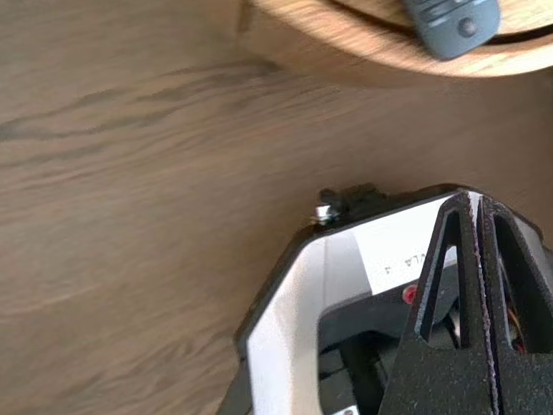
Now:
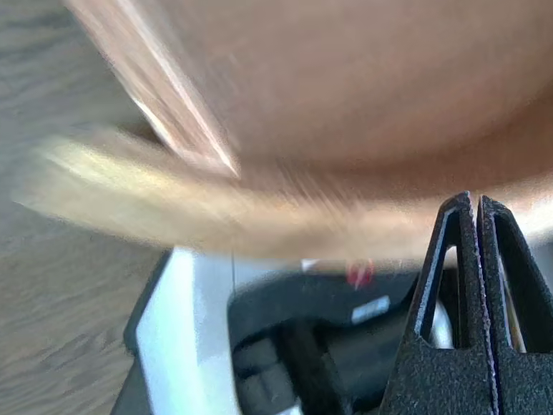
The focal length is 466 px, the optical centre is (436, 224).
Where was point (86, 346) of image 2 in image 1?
[170, 355]
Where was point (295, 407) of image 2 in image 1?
[353, 405]
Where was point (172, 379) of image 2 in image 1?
[271, 378]
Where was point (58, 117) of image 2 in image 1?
[166, 169]
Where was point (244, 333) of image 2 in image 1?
[325, 342]
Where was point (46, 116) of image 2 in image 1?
[157, 167]
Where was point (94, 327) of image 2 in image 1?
[177, 339]
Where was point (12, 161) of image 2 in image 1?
[129, 203]
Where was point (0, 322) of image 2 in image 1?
[106, 333]
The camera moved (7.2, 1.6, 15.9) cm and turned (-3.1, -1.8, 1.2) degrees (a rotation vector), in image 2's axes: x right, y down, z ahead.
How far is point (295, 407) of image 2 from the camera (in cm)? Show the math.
Same point in image 1: (353, 405)
Lens distortion: small
With the camera's turn undone = (353, 405) rotated by (3.1, 1.8, -1.2) degrees = (373, 377)
Disparity in x = 373 - 295 = 78 px
Pixels from centre = 373 - 436 = -63 px
Depth = (focal length * move right - pixels from centre * move ahead) / disparity = (466 * 7.2 - (-63) * 15.9) / 78 = (3355.2 - (-1001.7)) / 78 = 4356.9 / 78 = 55.9 cm
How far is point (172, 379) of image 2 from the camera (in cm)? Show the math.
Same point in image 1: (271, 378)
Lens distortion: small
With the camera's turn undone = (271, 378) rotated by (3.1, 1.8, -1.2) degrees = (293, 352)
Disparity in x = 293 - 172 = 121 px
Pixels from centre = 293 - 436 = -143 px
Depth = (focal length * move right - pixels from centre * move ahead) / disparity = (466 * 7.2 - (-143) * 15.9) / 121 = (3355.2 - (-2273.7)) / 121 = 5628.9 / 121 = 46.5 cm
